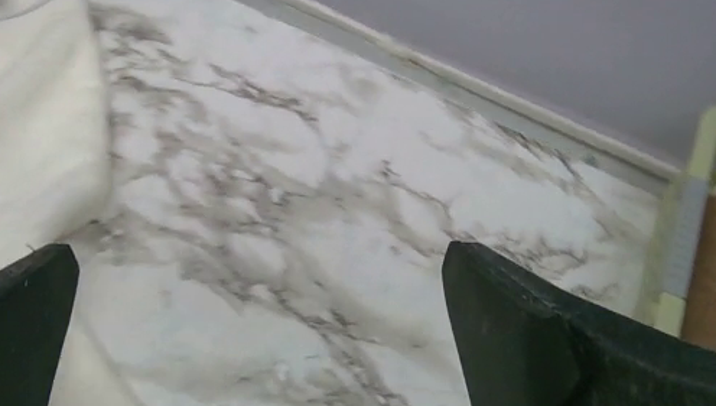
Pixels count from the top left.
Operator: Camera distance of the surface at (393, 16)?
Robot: About 20.0 in from the camera.
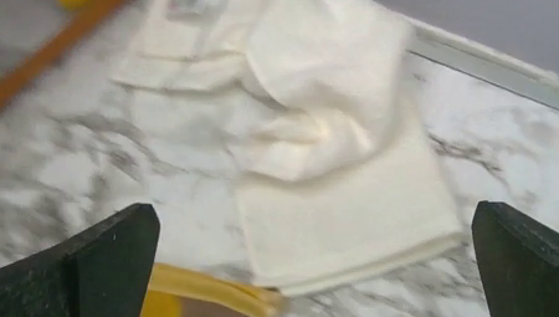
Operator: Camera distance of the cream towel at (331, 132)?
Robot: About 17.6 in from the camera.
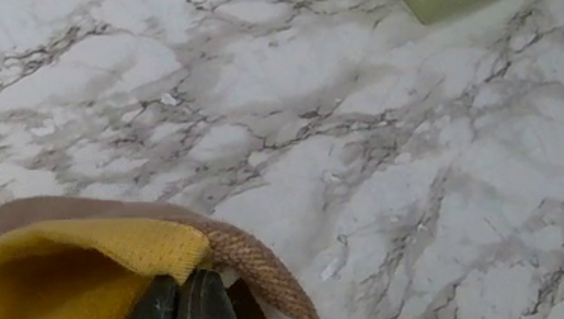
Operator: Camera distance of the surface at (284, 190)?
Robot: About 17.4 in from the camera.
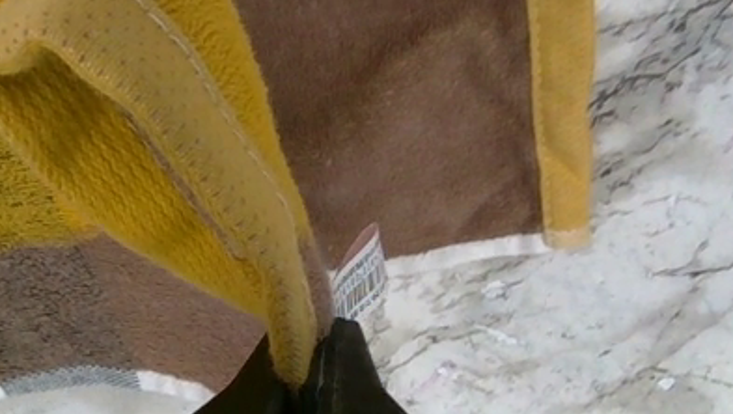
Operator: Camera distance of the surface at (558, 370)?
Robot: About 10.7 in from the camera.
